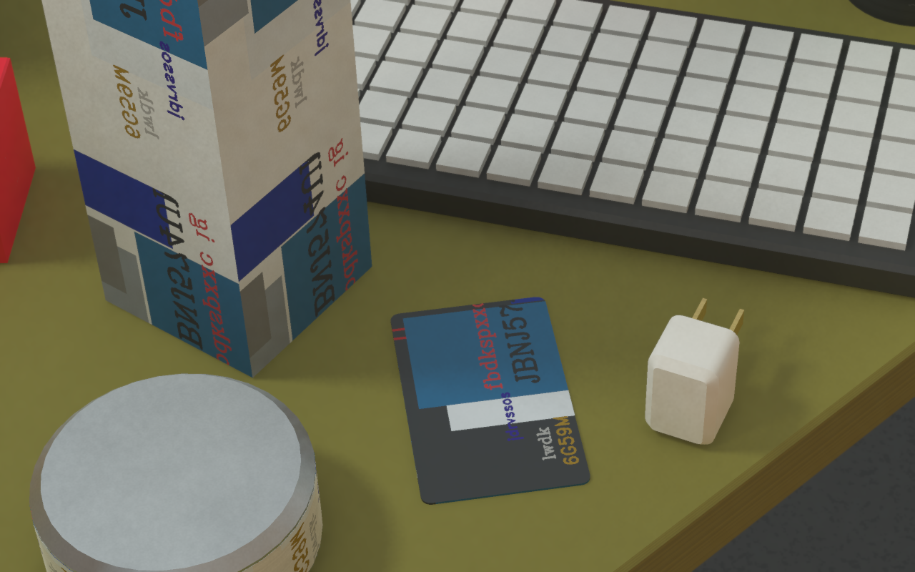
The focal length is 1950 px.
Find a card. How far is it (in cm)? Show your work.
Position in the image: (487, 401)
Edge pixels: (406, 413), (566, 386)
Size in pixels = sqrt((566 - 406)^2 + (413 - 386)^2) = 162 px
Physical size ≈ 5.4 cm
Distance from the camera = focal length * physical size / size in pixels = 1950 * 5.4 / 162 = 65.0 cm
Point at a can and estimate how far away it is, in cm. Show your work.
Position in the image: (179, 482)
Edge pixels: (33, 472), (316, 472)
Size in pixels = 316 - 33 = 283 px
Physical size ≈ 8.4 cm
Distance from the camera = focal length * physical size / size in pixels = 1950 * 8.4 / 283 = 57.9 cm
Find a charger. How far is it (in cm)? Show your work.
Position in the image: (693, 377)
Edge pixels: (683, 439), (700, 303)
Size in pixels = sqrt((700 - 683)^2 + (439 - 303)^2) = 137 px
Physical size ≈ 4.5 cm
Distance from the camera = focal length * physical size / size in pixels = 1950 * 4.5 / 137 = 64.1 cm
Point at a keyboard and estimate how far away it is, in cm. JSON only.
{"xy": [646, 131], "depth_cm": 71.3}
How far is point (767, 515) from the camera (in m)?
1.77
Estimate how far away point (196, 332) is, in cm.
65.4
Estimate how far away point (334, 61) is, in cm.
61.6
